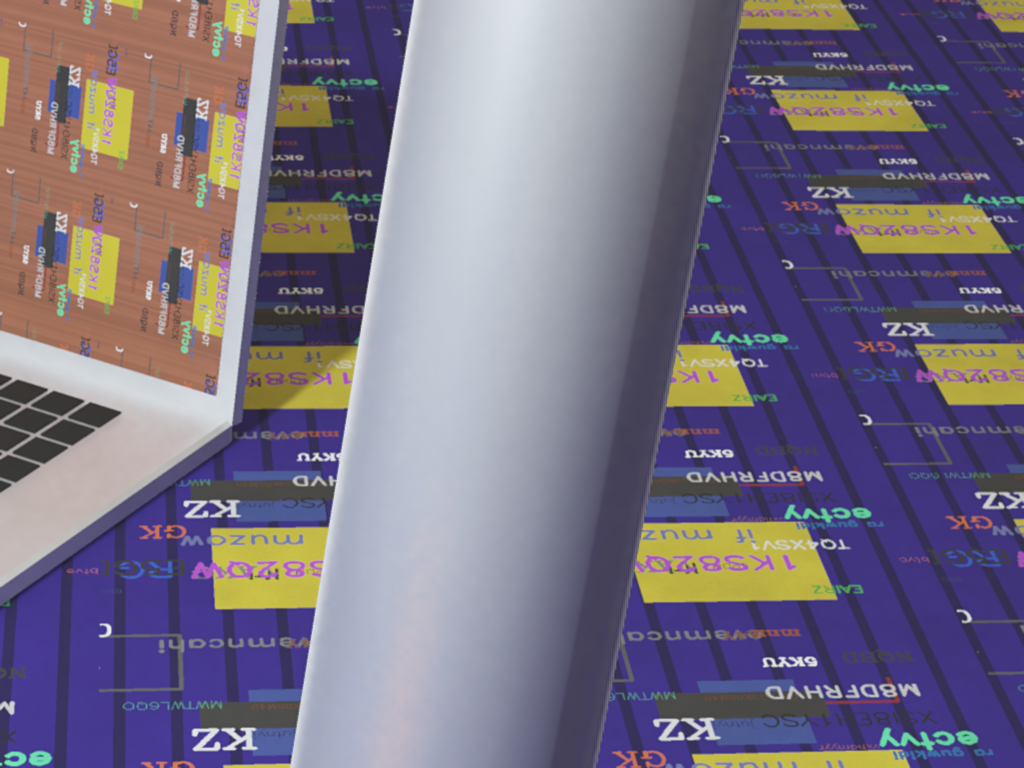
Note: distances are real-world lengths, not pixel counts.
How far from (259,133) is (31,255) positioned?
0.132m

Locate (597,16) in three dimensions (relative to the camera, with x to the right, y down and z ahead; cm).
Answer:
(1.7, -7.2, 55.5)

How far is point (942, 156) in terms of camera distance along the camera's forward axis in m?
1.538

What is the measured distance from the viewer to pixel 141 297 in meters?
1.195

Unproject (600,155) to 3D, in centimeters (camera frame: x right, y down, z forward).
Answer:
(1.8, -4.6, 56.3)

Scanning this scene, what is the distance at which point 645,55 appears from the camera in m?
0.560

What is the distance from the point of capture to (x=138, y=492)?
3.720 feet

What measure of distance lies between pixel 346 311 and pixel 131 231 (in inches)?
6.15

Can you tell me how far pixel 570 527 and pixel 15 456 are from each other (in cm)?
60.1

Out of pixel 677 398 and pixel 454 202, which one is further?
pixel 677 398

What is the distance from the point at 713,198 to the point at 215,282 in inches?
14.71

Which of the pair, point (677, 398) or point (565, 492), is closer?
point (565, 492)

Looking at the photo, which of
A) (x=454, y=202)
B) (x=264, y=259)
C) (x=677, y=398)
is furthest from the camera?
(x=264, y=259)

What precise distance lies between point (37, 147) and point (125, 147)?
1.79 inches

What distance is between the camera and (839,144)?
1.545 m

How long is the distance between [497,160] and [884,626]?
22.17 inches

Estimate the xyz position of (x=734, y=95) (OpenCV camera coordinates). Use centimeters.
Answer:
(12.7, -16.4, 160.4)

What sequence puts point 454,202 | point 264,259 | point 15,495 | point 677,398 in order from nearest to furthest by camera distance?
1. point 454,202
2. point 15,495
3. point 677,398
4. point 264,259

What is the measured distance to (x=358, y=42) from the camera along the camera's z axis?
1648 millimetres

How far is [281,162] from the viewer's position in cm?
147.7

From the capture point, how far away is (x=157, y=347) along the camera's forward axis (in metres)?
1.197

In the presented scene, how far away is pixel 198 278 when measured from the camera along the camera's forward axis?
3.869 ft

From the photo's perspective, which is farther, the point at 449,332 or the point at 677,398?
the point at 677,398
